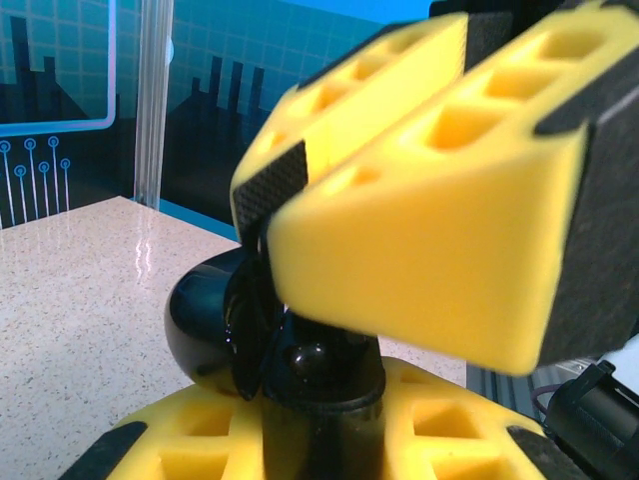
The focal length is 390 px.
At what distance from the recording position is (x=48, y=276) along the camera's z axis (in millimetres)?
510

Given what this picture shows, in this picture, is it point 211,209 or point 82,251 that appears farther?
point 211,209

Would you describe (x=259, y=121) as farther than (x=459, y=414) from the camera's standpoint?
Yes

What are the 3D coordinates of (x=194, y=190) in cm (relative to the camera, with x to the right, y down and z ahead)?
(-26.0, -10.2, 80.6)

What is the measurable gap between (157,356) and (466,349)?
445mm

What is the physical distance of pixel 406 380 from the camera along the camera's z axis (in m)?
0.07

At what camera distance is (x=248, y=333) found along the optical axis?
6.4cm

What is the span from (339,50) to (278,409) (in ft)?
2.13

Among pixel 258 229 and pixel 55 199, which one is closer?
pixel 258 229

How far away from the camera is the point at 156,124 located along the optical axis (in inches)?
29.91

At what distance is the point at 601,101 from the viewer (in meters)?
0.04

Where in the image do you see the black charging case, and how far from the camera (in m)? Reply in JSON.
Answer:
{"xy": [205, 320], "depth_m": 0.059}

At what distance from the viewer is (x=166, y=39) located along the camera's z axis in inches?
27.57

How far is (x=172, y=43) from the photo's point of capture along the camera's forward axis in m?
0.71

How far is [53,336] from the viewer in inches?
16.67

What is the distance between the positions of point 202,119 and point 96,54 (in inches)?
7.68

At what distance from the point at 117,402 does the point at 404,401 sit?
1.267ft

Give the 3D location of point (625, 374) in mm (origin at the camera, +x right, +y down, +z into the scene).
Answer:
(250, 110, 314)
